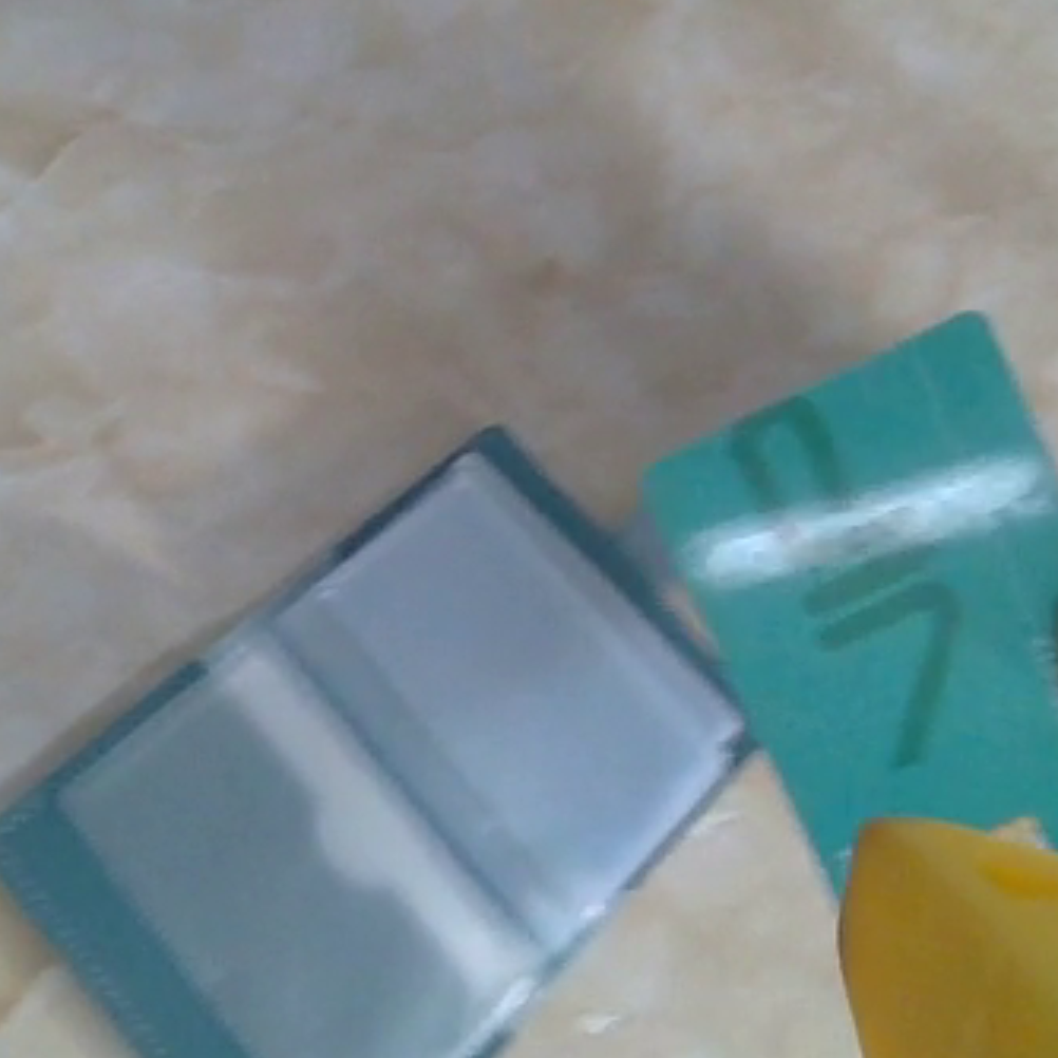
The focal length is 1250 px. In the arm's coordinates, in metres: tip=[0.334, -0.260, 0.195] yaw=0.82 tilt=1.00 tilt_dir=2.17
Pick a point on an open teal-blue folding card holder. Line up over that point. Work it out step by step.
Open teal-blue folding card holder: pixel (369, 809)
Where the gripper would land: (126, 1014)
Error right in the picture ≈ 0.047 m
Error up in the picture ≈ 0.041 m
Picture right, in the arm's axes = (cos(yaw), sin(yaw)) = (cos(0.82), sin(0.82)) = (0.682, 0.731)
Picture up, in the arm's axes = (-sin(yaw), cos(yaw)) = (-0.731, 0.682)
Move = error right · picture right + error up · picture up = 0.047 · (0.682, 0.731) + 0.041 · (-0.731, 0.682) = (0.002, 0.062) m
New position = tip + move = (0.334, -0.260) + (0.002, 0.062) = (0.336, -0.198) m
Length of the move = √(0.002² + 0.062²) = 0.062 m
Lined up before moving (within 0.02 m)? 0.062 ≥ 0.02, so no
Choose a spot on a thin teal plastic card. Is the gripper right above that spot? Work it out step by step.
Thin teal plastic card: pixel (904, 606)
Where the gripper would land: (126, 1014)
Error right in the picture ≈ 0.087 m
Error up in the picture ≈ 0.047 m
Picture right, in the arm's axes = (cos(yaw), sin(yaw)) = (cos(0.82), sin(0.82)) = (0.682, 0.731)
Picture up, in the arm's axes = (-sin(yaw), cos(yaw)) = (-0.731, 0.682)
Move = error right · picture right + error up · picture up = 0.087 · (0.682, 0.731) + 0.047 · (-0.731, 0.682) = (0.025, 0.096) m
New position = tip + move = (0.334, -0.260) + (0.025, 0.096) = (0.359, -0.164) m
Length of the move = √(0.025² + 0.096²) = 0.099 m
Lined up (within 0.02 m)? 0.099 ≥ 0.02, so no
